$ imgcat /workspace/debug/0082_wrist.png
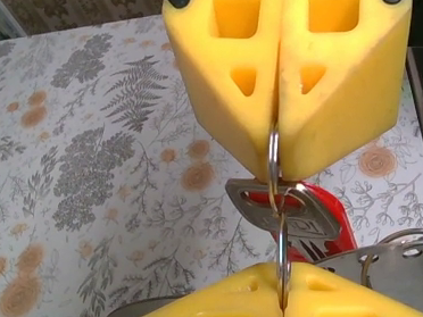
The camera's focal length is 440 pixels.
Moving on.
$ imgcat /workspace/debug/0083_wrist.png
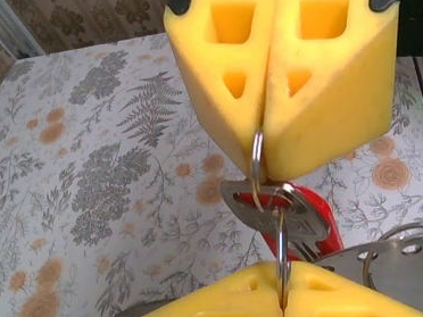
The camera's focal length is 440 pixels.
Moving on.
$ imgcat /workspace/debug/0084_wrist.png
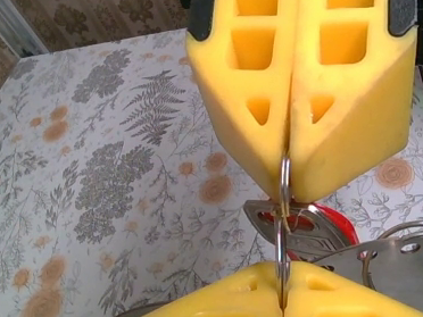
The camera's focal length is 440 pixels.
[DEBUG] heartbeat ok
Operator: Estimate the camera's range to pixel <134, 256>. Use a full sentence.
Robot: The distance from the camera to pixel <134, 256> is 20.1 inches.
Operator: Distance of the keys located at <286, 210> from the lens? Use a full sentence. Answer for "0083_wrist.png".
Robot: Relative to the camera, the keys located at <286, 210> sit at a depth of 3.7 inches.
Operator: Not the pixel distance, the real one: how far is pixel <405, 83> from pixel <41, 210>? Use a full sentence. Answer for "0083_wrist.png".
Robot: As the crow flies, pixel <405, 83> to pixel <41, 210> is 19.3 inches.
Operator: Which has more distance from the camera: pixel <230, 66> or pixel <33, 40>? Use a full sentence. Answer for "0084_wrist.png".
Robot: Measured from the camera, the farther of pixel <33, 40> and pixel <230, 66> is pixel <33, 40>.
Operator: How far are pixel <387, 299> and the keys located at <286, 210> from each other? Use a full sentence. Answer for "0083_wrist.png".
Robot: Pixel <387, 299> and the keys located at <286, 210> are 1.1 inches apart.
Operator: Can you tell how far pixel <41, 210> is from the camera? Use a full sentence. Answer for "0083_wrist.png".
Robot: Judging by eye, pixel <41, 210> is 23.8 inches from the camera.
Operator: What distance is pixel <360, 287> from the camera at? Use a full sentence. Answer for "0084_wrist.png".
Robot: The range from the camera to pixel <360, 287> is 3.0 inches.
